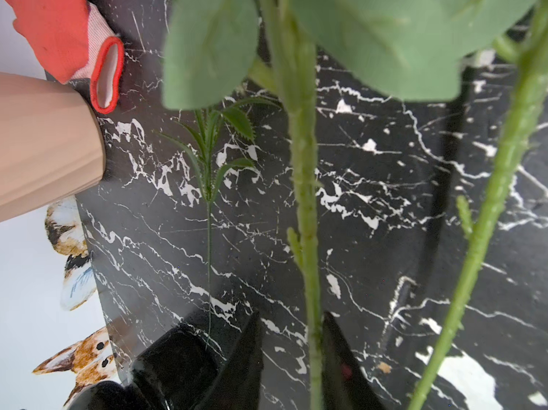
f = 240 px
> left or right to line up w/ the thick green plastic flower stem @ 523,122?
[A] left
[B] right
B
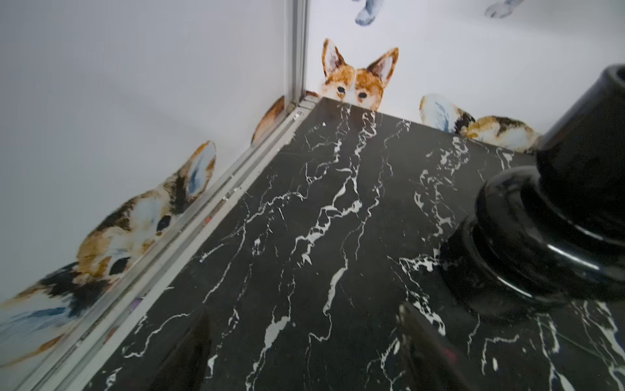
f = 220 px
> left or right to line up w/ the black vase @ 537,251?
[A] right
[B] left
A
